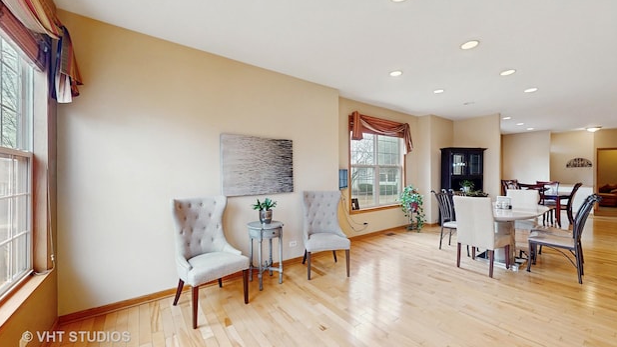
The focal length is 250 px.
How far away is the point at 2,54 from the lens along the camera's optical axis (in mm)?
1589

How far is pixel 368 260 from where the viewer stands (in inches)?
142

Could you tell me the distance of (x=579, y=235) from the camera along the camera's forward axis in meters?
2.89

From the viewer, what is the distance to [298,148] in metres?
3.54

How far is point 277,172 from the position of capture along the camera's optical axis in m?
3.30

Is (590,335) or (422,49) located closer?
(590,335)

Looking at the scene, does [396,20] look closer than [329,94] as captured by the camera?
Yes

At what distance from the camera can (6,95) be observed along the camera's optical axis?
164cm

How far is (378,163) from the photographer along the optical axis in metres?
5.25

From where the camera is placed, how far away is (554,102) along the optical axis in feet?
15.7

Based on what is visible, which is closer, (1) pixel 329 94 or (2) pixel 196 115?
(2) pixel 196 115

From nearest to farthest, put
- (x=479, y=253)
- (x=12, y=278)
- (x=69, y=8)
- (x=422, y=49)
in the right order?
1. (x=12, y=278)
2. (x=69, y=8)
3. (x=422, y=49)
4. (x=479, y=253)

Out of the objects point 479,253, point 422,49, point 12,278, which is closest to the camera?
point 12,278

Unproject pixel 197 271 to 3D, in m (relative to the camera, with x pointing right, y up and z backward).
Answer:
(-0.93, -0.82, -2.11)

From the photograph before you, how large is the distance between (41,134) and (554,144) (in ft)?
40.0

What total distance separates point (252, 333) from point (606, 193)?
1260cm

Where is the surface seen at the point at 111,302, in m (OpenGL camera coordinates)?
(-1.79, -1.17, -2.28)

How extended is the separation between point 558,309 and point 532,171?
767 centimetres

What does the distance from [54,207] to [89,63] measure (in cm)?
126

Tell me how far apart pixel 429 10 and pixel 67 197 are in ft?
11.1

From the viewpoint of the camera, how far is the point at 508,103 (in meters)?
4.86

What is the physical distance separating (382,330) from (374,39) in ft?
8.66

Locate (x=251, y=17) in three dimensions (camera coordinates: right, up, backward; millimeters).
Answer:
(-497, 1345, -2198)
